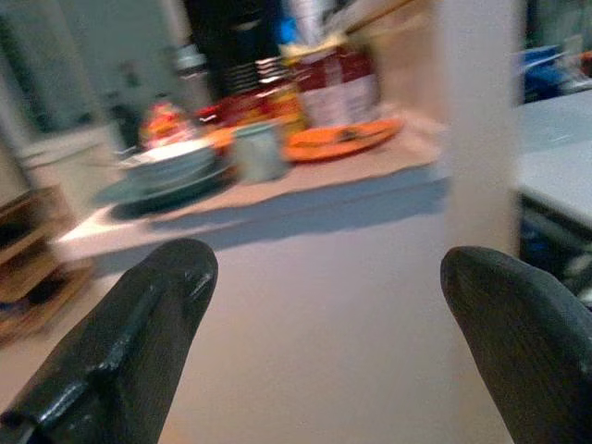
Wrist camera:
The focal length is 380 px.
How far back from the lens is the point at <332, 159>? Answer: Maybe 23.6 inches.
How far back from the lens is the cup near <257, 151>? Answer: Maybe 21.6 inches.
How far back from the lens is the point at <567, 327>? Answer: Maybe 2.4 inches.
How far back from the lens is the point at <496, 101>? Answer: Maybe 18.5 inches.
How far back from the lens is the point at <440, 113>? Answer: Maybe 19.7 inches.
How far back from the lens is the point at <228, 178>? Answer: Maybe 24.7 inches.
